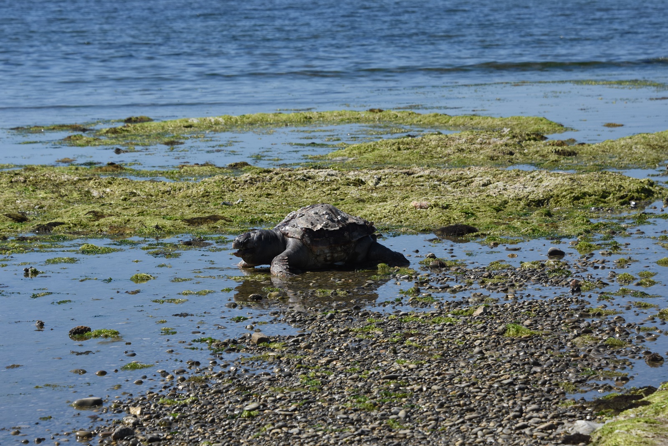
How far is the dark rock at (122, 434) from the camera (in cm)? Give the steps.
Endpoints: (111, 438), (133, 430)
Real size ≈ 18.4 cm
Size in pixels = √((133 - 111)² + (438 - 430)²) = 23 px
Focal length ≈ 1460 px
Depth = focal length · real size / size in pixels = 1460 · 18.4 / 23 = 1168.0 cm
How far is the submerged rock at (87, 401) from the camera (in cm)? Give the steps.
Endpoints: (71, 405), (102, 400)
Real size ≈ 28.0 cm
Size in pixels = √((102 - 71)² + (405 - 400)²) = 31 px
Depth = focal length · real size / size in pixels = 1460 · 28.0 / 31 = 1318.7 cm
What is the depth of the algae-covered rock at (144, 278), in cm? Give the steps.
Endpoints: (130, 279), (154, 277)
Real size ≈ 33.9 cm
Size in pixels = √((154 - 130)² + (279 - 277)²) = 24 px
Depth = focal length · real size / size in pixels = 1460 · 33.9 / 24 = 2062.2 cm
